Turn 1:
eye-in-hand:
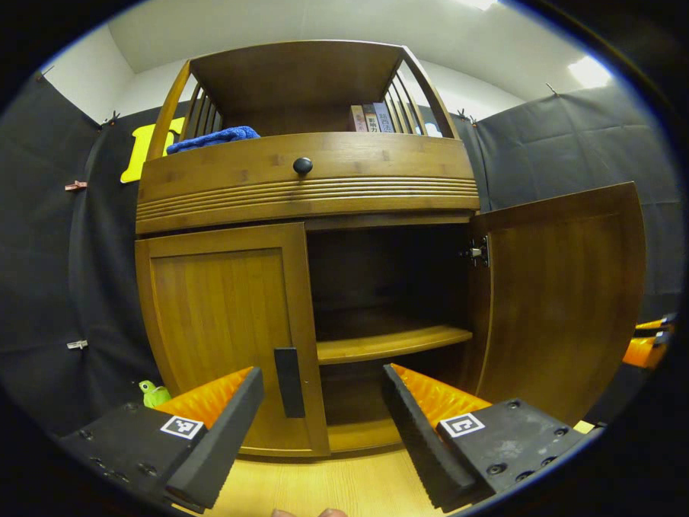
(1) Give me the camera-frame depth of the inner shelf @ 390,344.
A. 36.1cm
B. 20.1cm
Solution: A
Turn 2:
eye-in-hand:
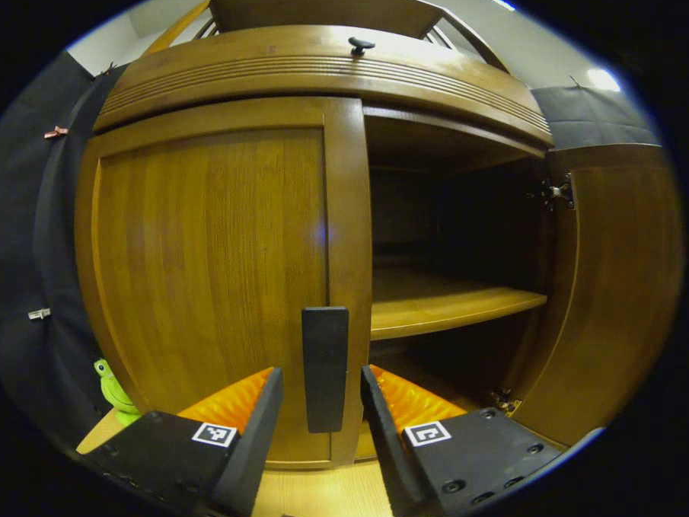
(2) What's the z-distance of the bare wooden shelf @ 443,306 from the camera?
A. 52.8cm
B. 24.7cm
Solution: B
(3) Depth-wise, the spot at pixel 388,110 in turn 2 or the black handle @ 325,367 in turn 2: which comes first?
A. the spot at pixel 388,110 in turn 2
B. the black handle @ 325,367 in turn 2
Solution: B
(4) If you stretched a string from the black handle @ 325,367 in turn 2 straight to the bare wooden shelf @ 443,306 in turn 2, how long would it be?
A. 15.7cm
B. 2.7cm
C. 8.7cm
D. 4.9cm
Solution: A
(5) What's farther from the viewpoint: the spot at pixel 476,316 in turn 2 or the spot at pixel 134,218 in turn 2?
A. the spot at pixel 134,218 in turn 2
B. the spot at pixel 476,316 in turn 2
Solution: B
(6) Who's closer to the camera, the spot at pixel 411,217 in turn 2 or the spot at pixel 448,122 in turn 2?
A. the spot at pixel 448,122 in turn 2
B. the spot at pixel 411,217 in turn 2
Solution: A
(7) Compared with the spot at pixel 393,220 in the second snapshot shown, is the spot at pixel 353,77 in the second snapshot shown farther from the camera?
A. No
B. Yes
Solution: A
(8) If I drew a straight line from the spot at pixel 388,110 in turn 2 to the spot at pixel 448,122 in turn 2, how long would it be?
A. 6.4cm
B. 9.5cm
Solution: A
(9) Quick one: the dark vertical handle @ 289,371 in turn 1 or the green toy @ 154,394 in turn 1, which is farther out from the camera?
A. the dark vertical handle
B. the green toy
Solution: B
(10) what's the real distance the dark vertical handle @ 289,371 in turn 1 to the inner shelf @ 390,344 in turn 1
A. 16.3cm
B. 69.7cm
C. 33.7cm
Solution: A
